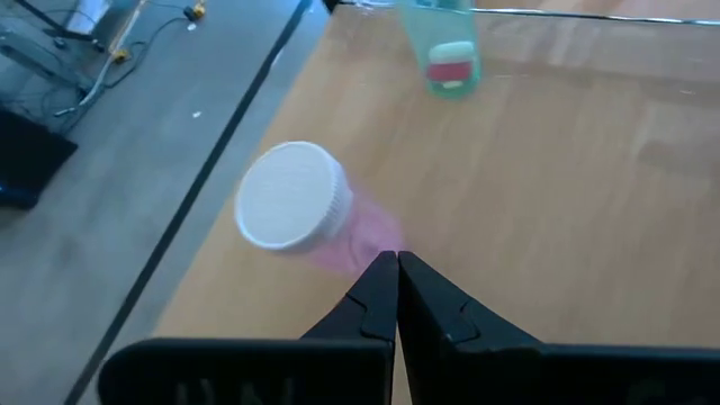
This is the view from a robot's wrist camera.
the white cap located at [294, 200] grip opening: 2.9 cm
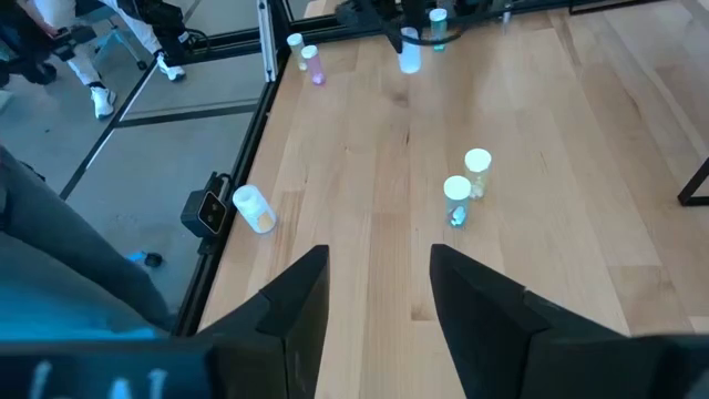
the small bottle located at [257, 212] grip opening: 3.1 cm
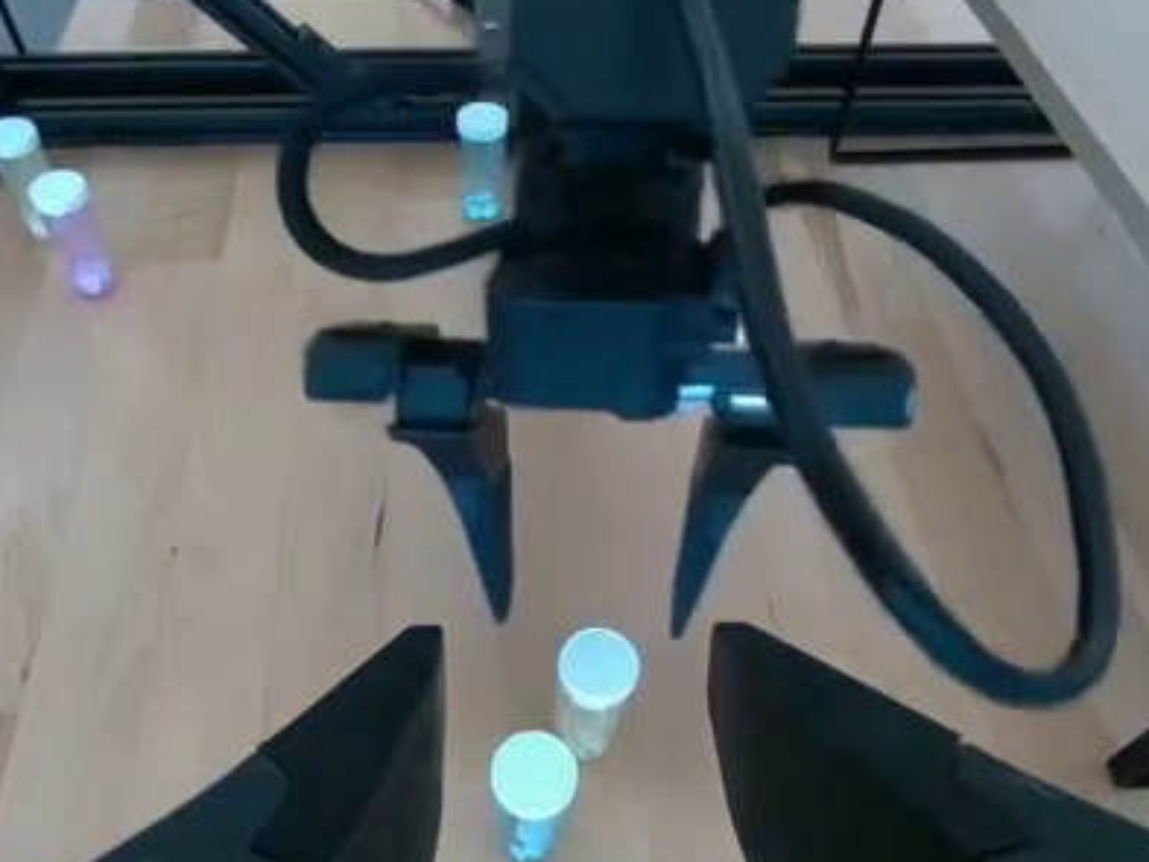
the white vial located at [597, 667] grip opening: 2.5 cm
